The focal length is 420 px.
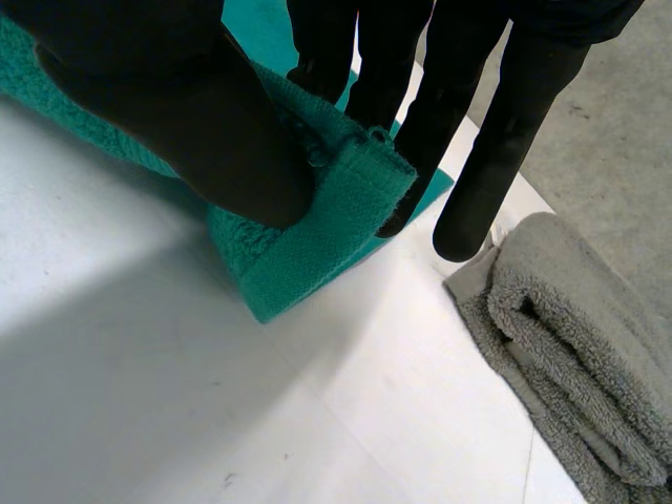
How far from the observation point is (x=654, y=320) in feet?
1.20

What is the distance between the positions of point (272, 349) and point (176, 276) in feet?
0.17

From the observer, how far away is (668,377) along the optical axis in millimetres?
300

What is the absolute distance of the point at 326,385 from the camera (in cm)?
19.2

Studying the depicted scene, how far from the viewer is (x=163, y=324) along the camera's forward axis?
16.3 centimetres

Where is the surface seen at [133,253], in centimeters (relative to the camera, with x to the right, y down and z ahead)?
(-8.3, 0.2, 17.3)

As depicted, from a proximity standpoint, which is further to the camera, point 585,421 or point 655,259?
point 655,259

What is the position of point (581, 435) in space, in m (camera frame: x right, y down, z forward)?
(0.155, 0.116, 0.255)

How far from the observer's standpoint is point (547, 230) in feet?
1.18

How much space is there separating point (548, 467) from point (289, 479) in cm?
18.4

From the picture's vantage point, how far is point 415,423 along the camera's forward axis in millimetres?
212

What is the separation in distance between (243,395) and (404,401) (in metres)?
0.09

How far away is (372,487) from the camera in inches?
6.96

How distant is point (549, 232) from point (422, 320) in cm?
17.4

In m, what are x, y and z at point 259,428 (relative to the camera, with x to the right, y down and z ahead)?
(-0.029, 0.071, 0.163)

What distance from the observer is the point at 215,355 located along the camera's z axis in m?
0.17

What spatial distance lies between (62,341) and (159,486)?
58mm

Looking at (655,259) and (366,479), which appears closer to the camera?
(366,479)

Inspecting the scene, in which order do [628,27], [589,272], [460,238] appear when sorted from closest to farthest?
[460,238]
[589,272]
[628,27]

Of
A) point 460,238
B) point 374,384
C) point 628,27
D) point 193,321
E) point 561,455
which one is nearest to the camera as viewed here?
point 460,238

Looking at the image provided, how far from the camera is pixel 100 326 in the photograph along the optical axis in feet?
0.49

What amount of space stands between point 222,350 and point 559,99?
0.58m

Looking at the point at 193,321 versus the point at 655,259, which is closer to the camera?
the point at 193,321
